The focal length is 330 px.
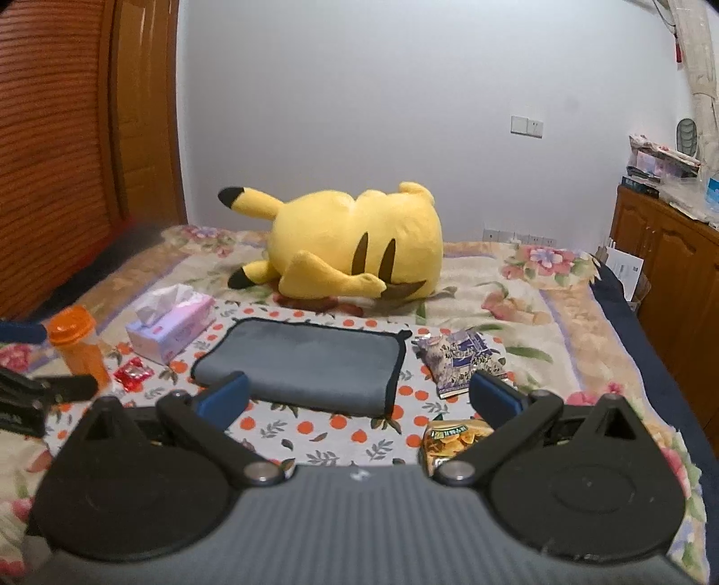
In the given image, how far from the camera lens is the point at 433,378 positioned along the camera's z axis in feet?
1.61

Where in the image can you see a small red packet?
[131, 374]

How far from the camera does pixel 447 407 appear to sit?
0.44 metres

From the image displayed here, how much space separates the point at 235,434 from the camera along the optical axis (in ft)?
1.25

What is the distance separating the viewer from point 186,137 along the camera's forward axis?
172.1 cm

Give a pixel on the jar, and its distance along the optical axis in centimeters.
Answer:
[81, 347], 34.4 centimeters

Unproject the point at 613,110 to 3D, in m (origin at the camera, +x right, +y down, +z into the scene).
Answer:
(1.340, -0.981, 1.181)

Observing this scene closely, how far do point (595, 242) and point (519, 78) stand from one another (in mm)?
989

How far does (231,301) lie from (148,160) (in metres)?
1.47

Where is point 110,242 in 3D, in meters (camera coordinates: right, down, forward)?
(-0.782, -0.162, 0.812)

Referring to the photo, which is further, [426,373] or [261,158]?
[261,158]

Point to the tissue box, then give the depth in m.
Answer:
(173, 329), 0.493 m

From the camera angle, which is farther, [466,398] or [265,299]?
[265,299]

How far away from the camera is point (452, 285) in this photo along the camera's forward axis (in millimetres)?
785

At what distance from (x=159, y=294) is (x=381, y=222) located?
445 mm

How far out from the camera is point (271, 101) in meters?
1.55

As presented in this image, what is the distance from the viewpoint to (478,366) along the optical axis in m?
0.48

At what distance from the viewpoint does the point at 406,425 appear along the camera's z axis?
408 millimetres

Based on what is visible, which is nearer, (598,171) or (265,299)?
(265,299)

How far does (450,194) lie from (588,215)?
80.1 cm
